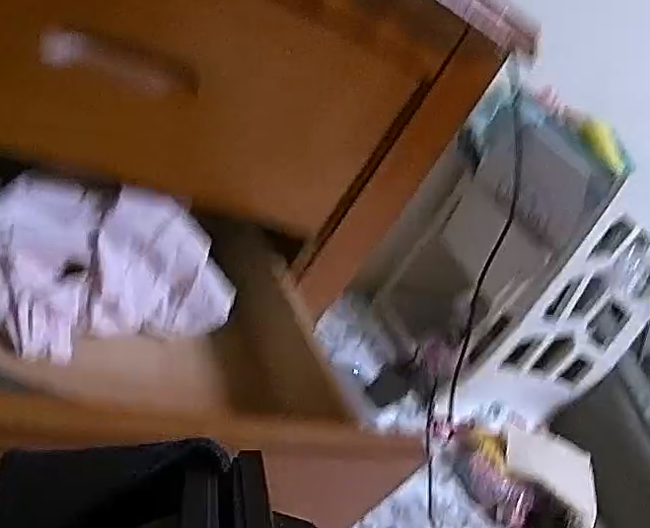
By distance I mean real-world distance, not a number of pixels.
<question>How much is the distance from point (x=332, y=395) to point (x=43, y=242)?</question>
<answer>Around 21.5 centimeters</answer>
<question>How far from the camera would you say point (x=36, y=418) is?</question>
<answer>Around 20.0 centimeters</answer>
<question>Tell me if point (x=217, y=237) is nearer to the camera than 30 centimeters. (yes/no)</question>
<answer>No</answer>
